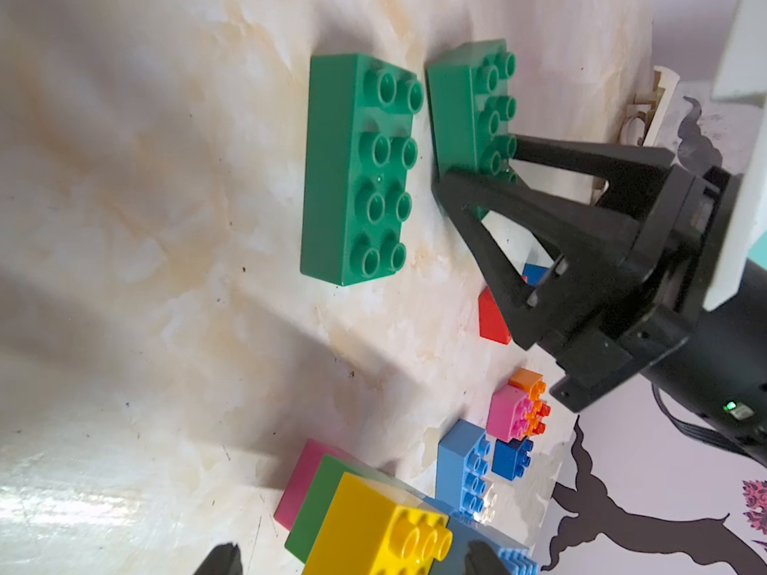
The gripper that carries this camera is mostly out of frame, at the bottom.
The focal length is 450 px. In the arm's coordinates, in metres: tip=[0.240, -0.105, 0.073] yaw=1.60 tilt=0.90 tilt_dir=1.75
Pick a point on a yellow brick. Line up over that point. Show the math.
Yellow brick: at (378, 550)
Where the gripper would land: (180, 455)
Gap right in the image ≈ 0.021 m
Gap up in the image ≈ -0.017 m
Image right, in the arm's axes = (cos(yaw), sin(yaw)) = (cos(1.60), sin(1.60)) = (-0.029, 1.000)
Image up, in the arm's axes = (-sin(yaw), cos(yaw)) = (-1.000, -0.029)
Move = gap right × image right + gap up × image up = 0.021 × (-0.029, 1.000) + (-0.017) × (-1.000, -0.029) = (0.016, 0.021) m
New position = tip + move = (0.240, -0.105) + (0.016, 0.021) = (0.256, -0.084) m
Distance to move = √(0.016² + 0.021²) = 0.026 m
Lined up before the move (within 0.02 m)? 0.026 ≥ 0.02, so no
